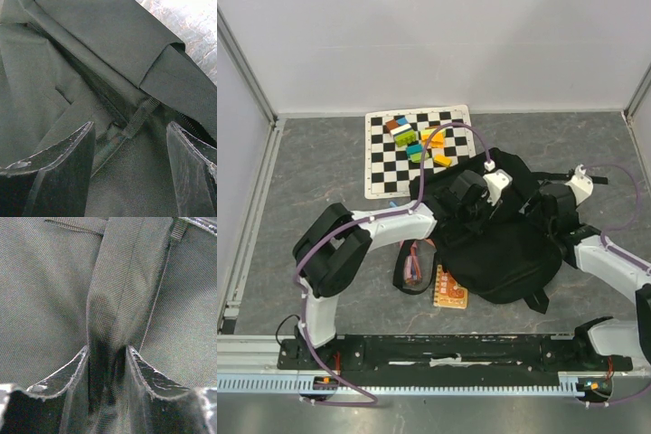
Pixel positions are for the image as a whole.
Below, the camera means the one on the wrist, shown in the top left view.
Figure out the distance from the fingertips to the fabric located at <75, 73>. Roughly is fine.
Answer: roughly 9 centimetres
